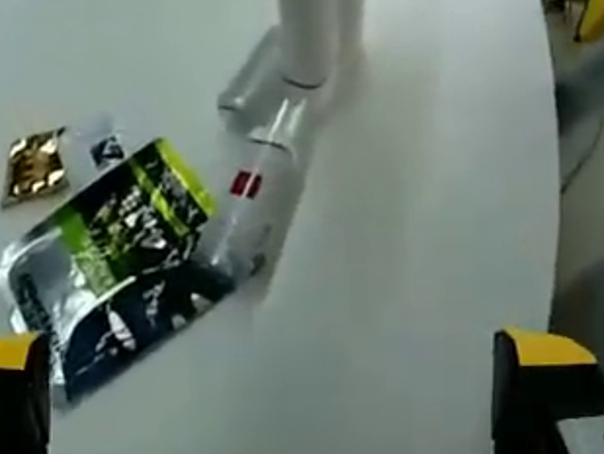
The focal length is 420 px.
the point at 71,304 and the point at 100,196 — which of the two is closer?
the point at 71,304

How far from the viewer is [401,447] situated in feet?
0.64

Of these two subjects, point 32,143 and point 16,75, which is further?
point 16,75

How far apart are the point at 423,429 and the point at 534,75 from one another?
27.9cm

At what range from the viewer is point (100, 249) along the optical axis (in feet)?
0.79

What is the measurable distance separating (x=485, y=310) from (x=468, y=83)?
0.17m

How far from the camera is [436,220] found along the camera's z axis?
0.805 feet

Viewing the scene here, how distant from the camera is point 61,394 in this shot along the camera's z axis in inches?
8.05

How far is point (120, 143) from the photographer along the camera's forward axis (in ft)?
0.91

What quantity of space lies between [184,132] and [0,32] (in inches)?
12.69

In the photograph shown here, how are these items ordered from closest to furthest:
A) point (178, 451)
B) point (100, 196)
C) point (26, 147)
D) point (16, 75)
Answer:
point (178, 451)
point (100, 196)
point (26, 147)
point (16, 75)

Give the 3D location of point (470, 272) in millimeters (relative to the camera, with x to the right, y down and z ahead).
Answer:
(99, 30, 231)

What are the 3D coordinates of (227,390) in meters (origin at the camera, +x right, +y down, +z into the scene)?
(-0.038, 0.089, 0.210)

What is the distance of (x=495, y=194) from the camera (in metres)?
0.25

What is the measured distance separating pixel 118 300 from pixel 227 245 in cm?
7.9

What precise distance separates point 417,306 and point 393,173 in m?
0.09

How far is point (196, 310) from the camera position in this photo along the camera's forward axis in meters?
0.23

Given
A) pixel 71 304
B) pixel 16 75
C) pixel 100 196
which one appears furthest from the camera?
pixel 16 75

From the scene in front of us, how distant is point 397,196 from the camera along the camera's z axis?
25.3 centimetres

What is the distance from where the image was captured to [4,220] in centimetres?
25.3

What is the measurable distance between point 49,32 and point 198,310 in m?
0.34

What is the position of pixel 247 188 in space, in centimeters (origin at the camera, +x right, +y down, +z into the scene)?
(-3.0, -2.1, 22.4)

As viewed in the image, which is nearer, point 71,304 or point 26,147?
point 71,304
